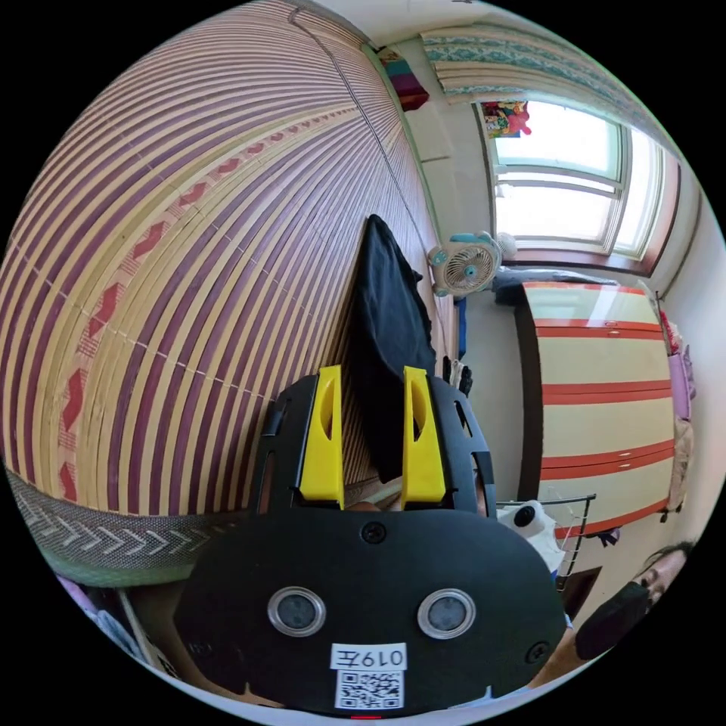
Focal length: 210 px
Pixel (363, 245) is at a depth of 32.5 centimeters.
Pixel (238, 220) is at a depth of 12.5 centimeters.
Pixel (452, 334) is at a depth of 208.2 centimeters.
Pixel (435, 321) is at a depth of 106.7 centimeters.
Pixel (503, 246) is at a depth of 199.0 centimeters.
